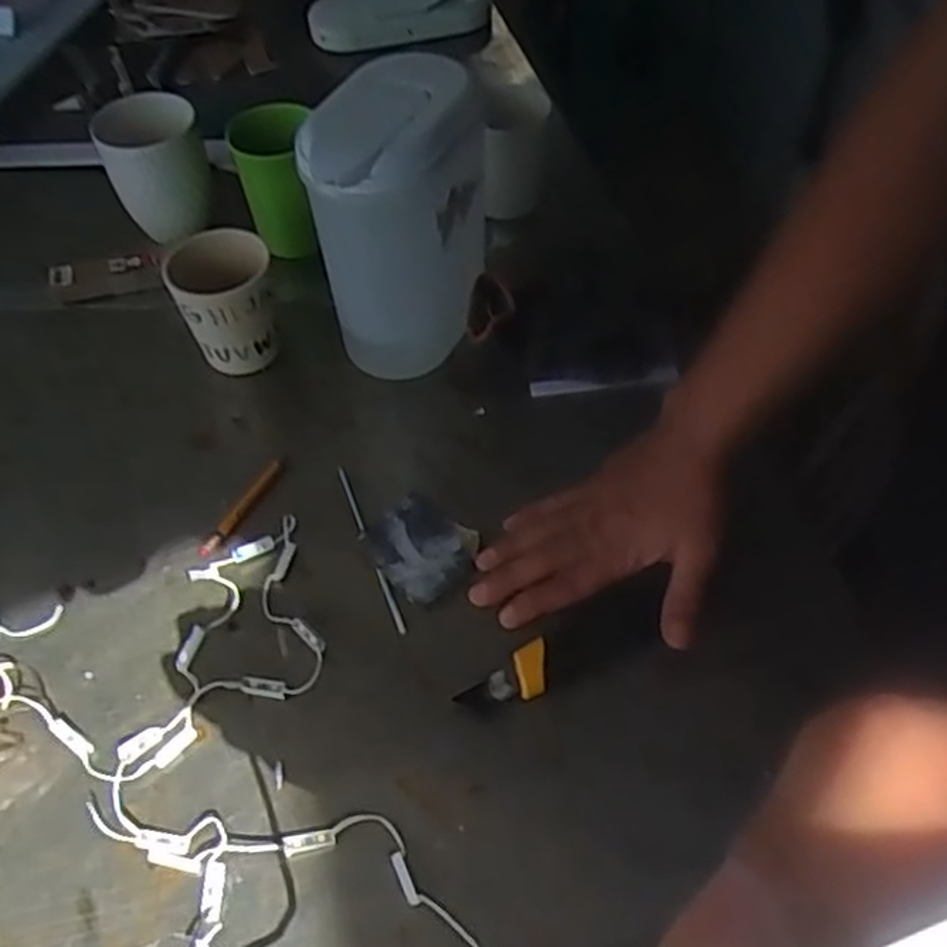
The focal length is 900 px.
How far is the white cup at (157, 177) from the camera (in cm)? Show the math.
Endpoints: (132, 94), (184, 236)
Physical size ≈ 12.9 cm
Apparent size = √((184 - 132)² + (236 - 94)²) = 151 px
Depth = focal length × physical size / apparent size = 900 × 12.9 / 151 = 76.9 cm
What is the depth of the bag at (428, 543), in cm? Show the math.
Endpoints: (392, 508), (456, 585)
Physical size ≈ 6.5 cm
Apparent size = √((456 - 392)² + (585 - 508)²) = 100 px
Depth = focal length × physical size / apparent size = 900 × 6.5 / 100 = 58.5 cm
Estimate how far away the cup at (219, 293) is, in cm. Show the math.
Endpoints: (224, 228), (225, 375)
Physical size ≈ 10.9 cm
Apparent size = √((225 - 224)² + (375 - 228)²) = 147 px
Depth = focal length × physical size / apparent size = 900 × 10.9 / 147 = 66.7 cm
